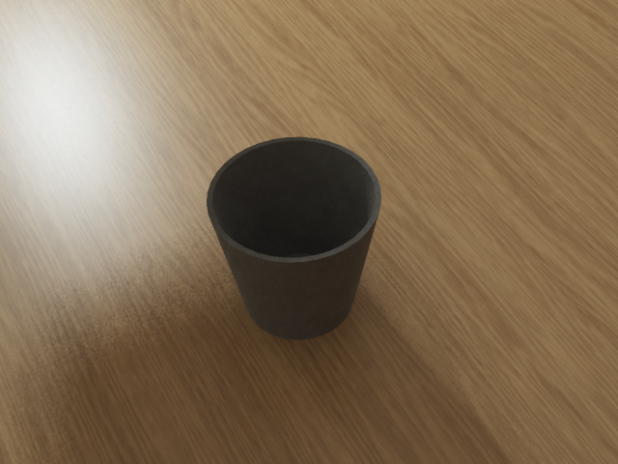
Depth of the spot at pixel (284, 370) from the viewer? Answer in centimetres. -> Approx. 53.2 cm
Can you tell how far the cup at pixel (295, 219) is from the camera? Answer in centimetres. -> Approx. 56.8 cm
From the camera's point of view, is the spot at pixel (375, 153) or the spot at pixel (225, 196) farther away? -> The spot at pixel (375, 153)
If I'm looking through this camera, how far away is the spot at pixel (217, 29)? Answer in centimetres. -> Approx. 74.4 cm
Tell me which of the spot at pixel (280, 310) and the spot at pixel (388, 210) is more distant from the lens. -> The spot at pixel (388, 210)
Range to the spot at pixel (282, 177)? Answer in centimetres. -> Approx. 54.8 cm
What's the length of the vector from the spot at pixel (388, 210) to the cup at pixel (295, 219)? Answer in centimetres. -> Approx. 7.2 cm
